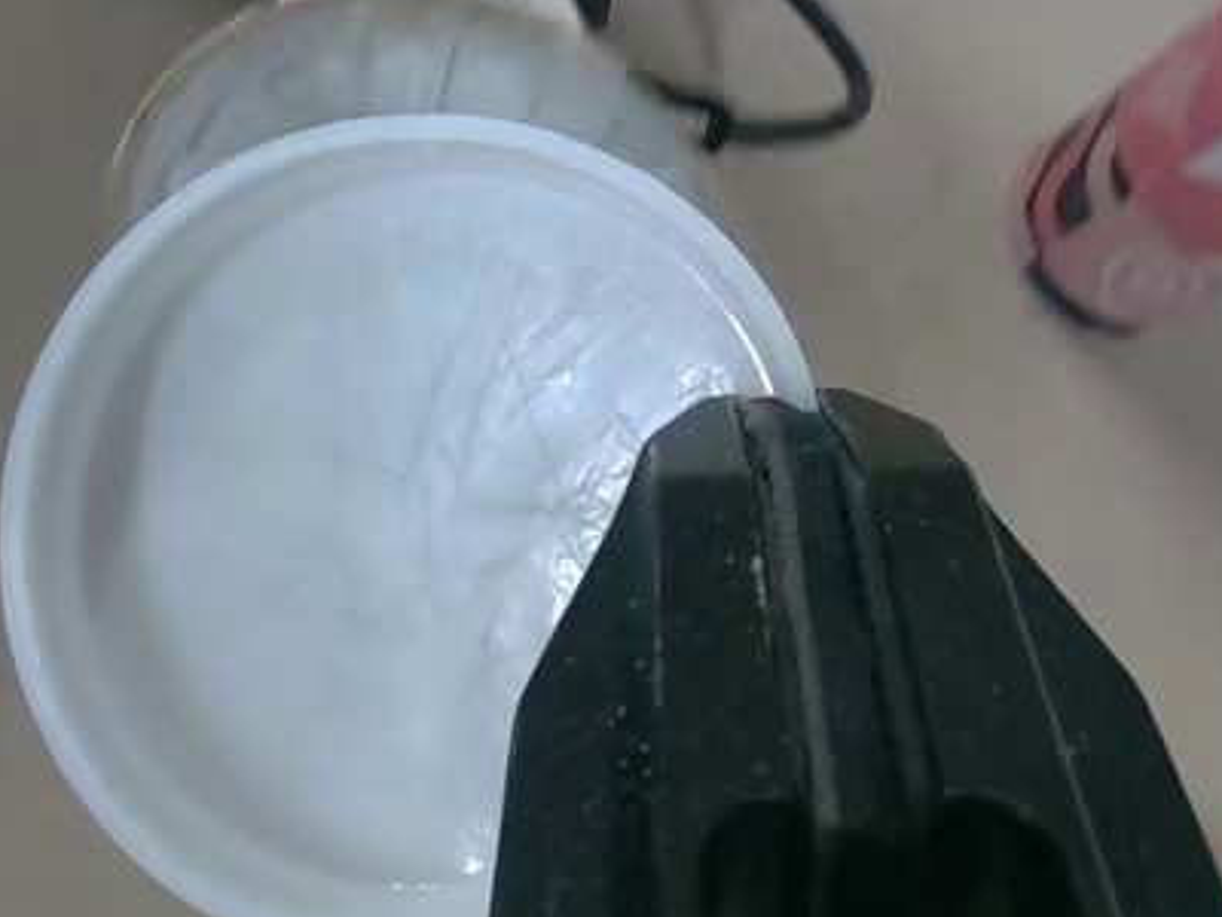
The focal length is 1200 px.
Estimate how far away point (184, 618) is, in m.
0.101
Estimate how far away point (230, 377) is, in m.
0.103
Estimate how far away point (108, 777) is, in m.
0.094
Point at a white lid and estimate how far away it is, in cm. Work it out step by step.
Location: (340, 414)
Opposite edges: (139, 861), (567, 141)
Apparent size = sqrt((567 - 139)**2 + (861 - 141)**2) = 838 px
True size ~ 6.9 cm
Distance from the camera = focal length * true size / apparent size = 1200 * 6.9 / 838 = 9.9 cm
